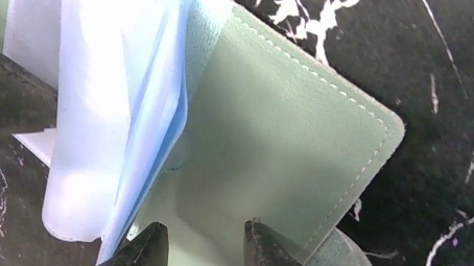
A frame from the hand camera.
left or right from the gripper to the card holder at (292, 138)	right
forward reach from the jaw tips to the card holder at (292, 138)	1.4 cm
